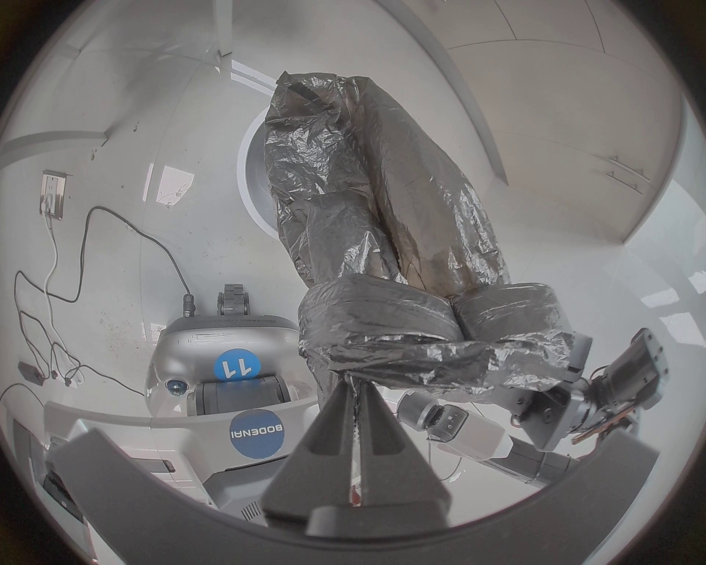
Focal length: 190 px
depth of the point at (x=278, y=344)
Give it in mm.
396
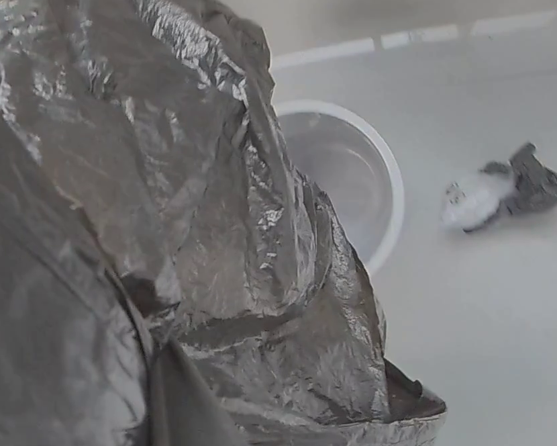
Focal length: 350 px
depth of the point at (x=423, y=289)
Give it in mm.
631
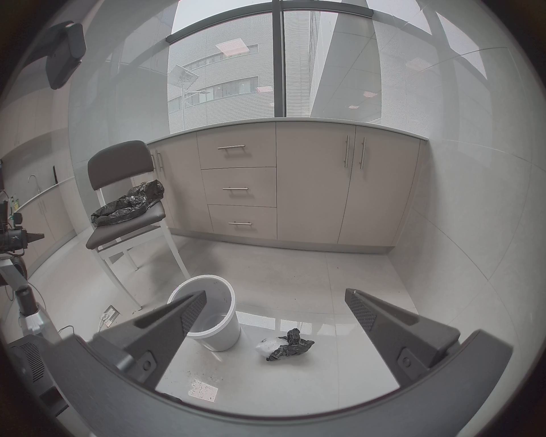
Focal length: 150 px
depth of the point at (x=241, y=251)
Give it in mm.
998
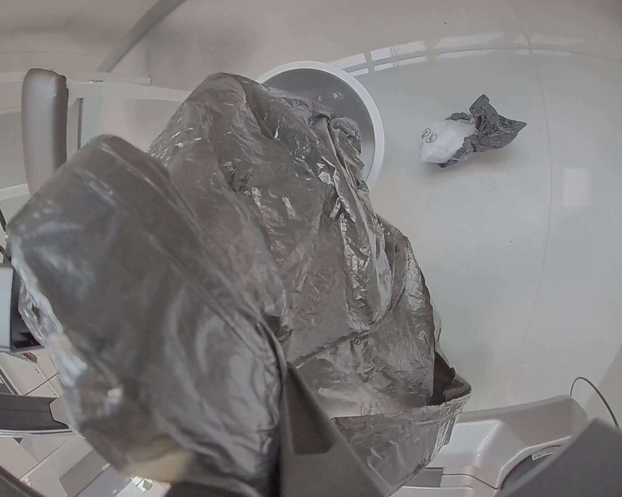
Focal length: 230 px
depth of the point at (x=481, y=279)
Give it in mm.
521
